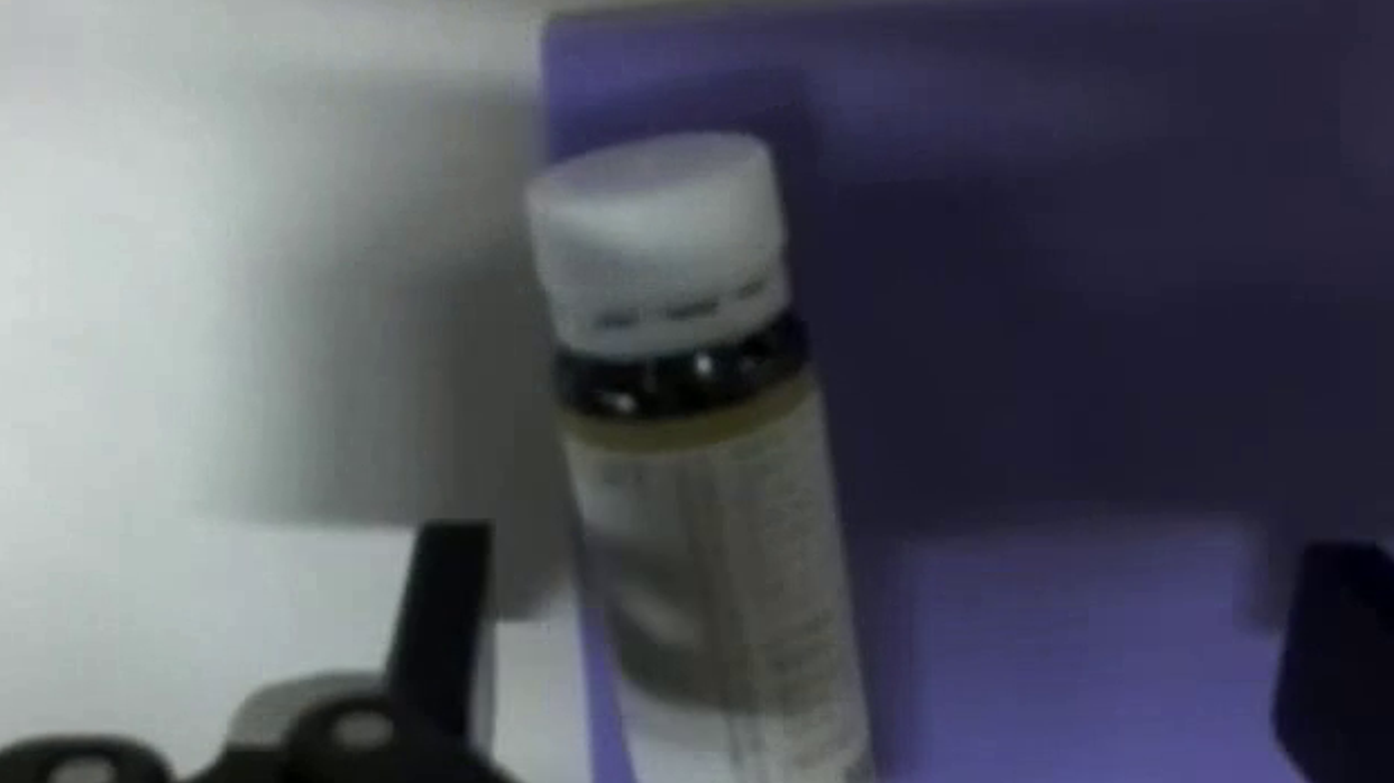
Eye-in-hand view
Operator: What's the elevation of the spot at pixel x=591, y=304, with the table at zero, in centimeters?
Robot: 2.3
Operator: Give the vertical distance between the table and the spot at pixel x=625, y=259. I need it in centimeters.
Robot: 2.4
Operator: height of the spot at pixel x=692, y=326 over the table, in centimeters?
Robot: 2.4
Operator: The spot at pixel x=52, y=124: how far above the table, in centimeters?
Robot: 0.0
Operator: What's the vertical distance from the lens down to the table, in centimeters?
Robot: 15.4
